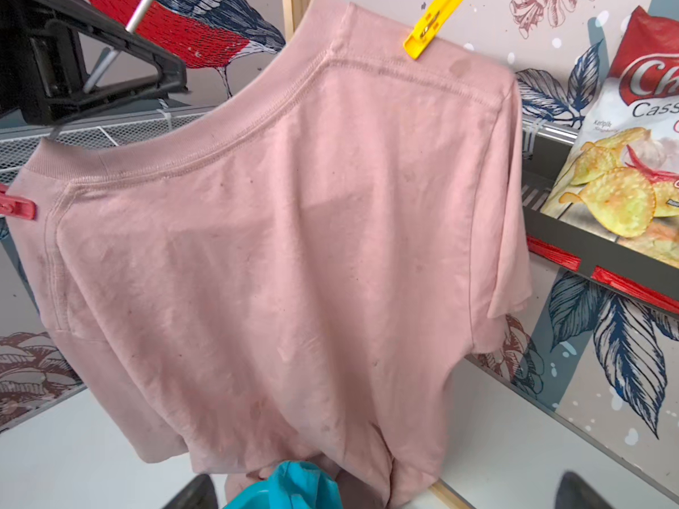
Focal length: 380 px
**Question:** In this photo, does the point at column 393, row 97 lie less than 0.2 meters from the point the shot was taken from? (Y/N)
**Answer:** N.

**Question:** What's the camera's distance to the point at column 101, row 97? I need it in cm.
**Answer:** Roughly 24.7 centimeters.

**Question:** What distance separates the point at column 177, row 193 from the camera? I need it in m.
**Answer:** Roughly 0.277 meters.

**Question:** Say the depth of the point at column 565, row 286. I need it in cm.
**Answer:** Roughly 58.3 centimeters.

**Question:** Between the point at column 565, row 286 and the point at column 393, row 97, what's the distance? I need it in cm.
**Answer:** Roughly 48.2 centimeters.

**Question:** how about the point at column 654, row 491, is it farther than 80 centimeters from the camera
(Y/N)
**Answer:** N.

